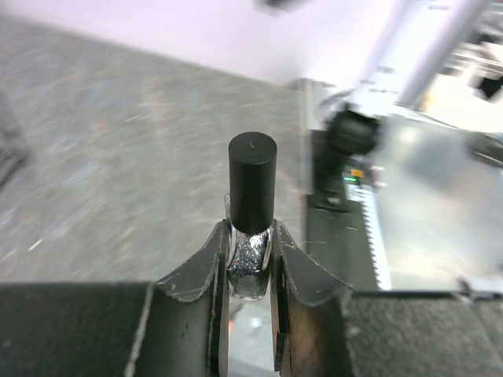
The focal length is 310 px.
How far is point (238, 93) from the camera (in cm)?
68.1
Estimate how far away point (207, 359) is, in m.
0.068
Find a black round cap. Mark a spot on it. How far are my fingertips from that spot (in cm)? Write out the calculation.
Where the fingertips would meet: pixel (252, 228), depth ≈ 14.9 cm
Black round cap: pixel (252, 149), depth ≈ 9.7 cm
Ahead = object depth − fingertip depth = 9.7 − 14.9 = -5.2 cm
Right of the fingertips ≈ 0.1 cm
Down from the fingertips ≈ -3.1 cm
Distance = √(ahead² + right² + down²) = √((-5.2)² + 0.1² + (-3.1)²) = 6.1 cm
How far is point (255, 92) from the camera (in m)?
0.698
